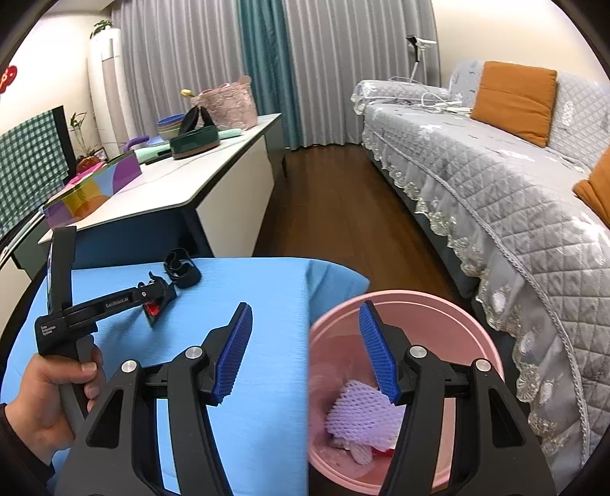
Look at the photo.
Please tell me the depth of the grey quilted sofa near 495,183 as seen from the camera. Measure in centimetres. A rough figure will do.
around 33 cm
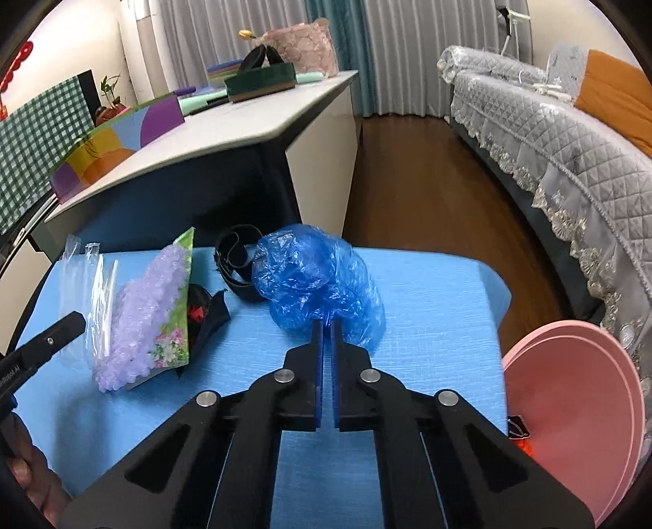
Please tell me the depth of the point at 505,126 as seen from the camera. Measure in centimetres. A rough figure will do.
around 57 cm
